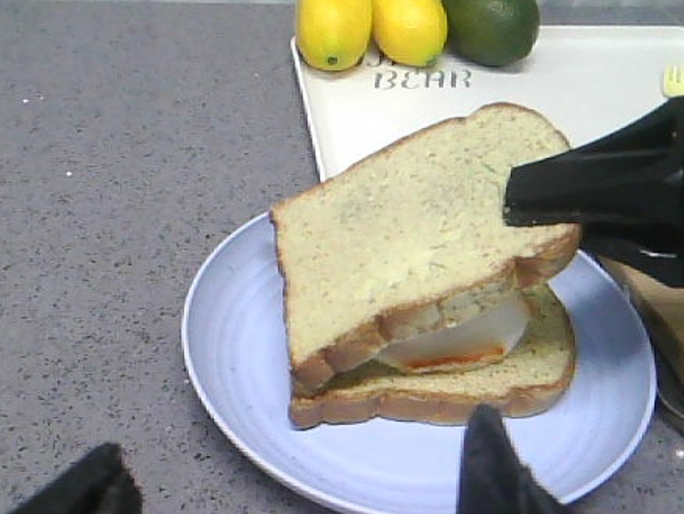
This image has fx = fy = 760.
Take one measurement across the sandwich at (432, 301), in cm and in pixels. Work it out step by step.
Physical span ~ 14.0 cm
Opposite edges: (416, 133), (444, 424)
Span in pixels = sqrt((444 - 416)**2 + (424 - 133)**2) = 292 px
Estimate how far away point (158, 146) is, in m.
0.53
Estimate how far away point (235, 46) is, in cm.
64.2
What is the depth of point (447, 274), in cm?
32.1
